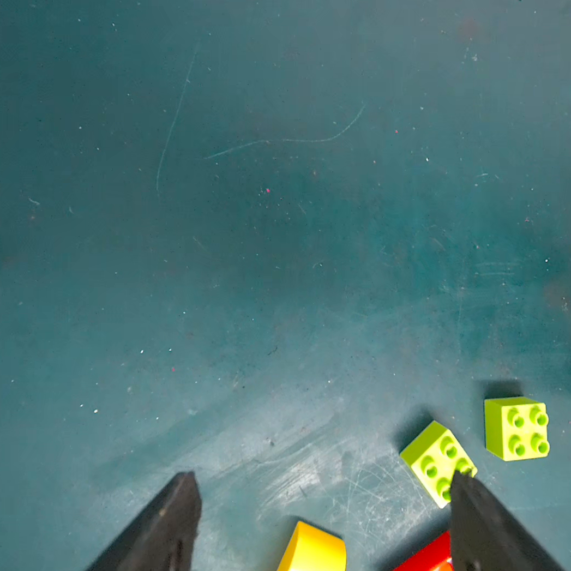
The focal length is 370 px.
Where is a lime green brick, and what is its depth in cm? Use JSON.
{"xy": [437, 456], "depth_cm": 22.2}
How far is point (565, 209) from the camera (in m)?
0.26
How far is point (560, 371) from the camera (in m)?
0.26
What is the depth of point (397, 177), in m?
0.24
